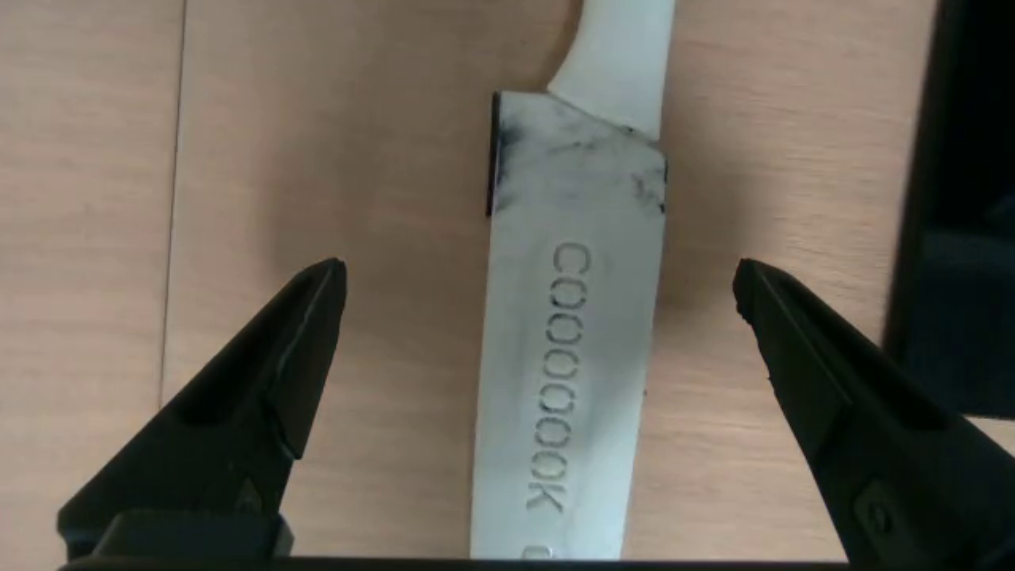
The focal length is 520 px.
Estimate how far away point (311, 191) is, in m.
0.144
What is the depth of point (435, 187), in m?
0.146
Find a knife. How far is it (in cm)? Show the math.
Location: (579, 414)
Edge pixels: (488, 274), (656, 283)
Span in the image = sqrt((656 - 488)^2 + (283 - 274)^2) = 168 px
True span: about 4.6 cm
Distance = focal length * true span / span in the image = 520 * 4.6 / 168 = 14.2 cm
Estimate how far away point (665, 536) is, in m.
0.159
